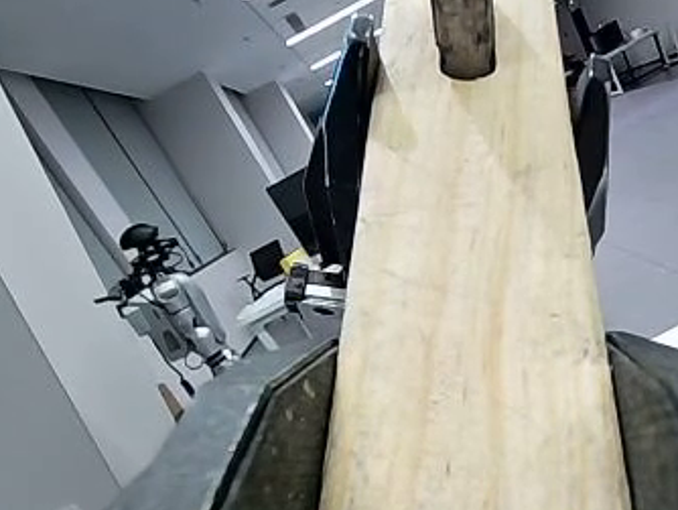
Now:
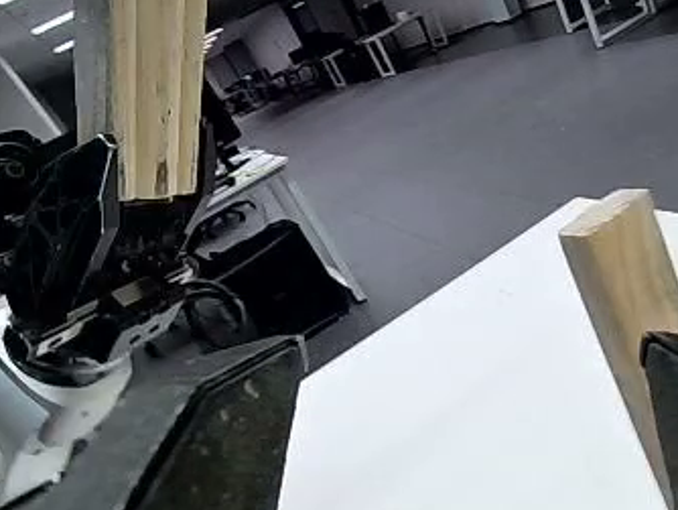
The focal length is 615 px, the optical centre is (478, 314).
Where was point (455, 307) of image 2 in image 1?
out of view
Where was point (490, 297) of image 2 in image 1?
out of view
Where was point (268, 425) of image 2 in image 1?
on the gripper
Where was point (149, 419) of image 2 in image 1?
on the gripper
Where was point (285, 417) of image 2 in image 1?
on the gripper
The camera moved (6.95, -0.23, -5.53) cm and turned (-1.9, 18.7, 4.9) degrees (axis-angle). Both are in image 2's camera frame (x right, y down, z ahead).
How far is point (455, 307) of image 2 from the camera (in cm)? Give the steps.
Match in image 1: out of view, so can't triangulate
Depth ≈ 75.3 cm
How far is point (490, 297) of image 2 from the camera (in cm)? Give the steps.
Match in image 1: out of view, so can't triangulate
Depth ≈ 74.1 cm
